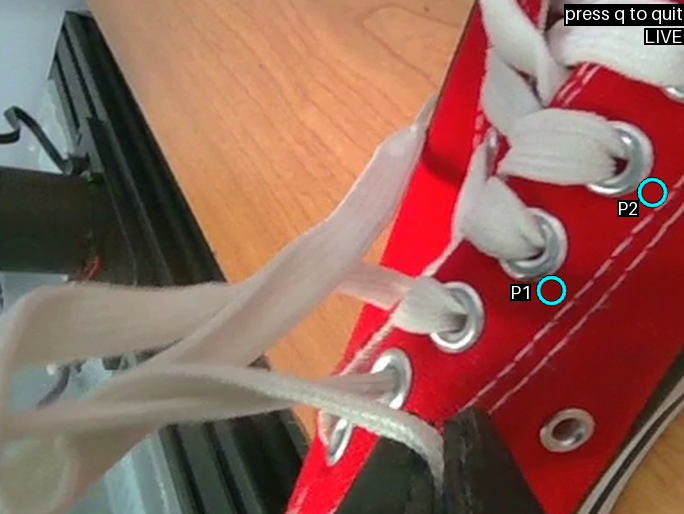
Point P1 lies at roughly 9.2 cm from the camera.
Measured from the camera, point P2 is 8.5 cm away.
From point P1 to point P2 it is 1.9 cm.
